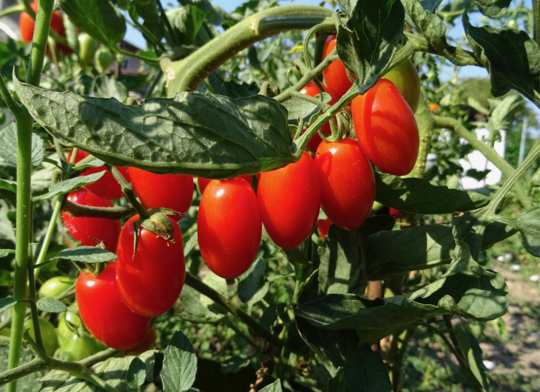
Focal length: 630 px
> For my lab report, what is the width of the curved stem at column 237, row 42? Answer in centimeters. Round it.
1
> For my lab report, what is the width of the red cherry tomato at column 149, row 270? Answer in centimeters. Round it.
3
> camera to the cluster of red tomatoes at column 240, row 209 distance pls
Answer in centimeters. Round it.
24
> how long is the cluster of red tomatoes at column 240, row 209
Answer in centimeters. Round it.
15
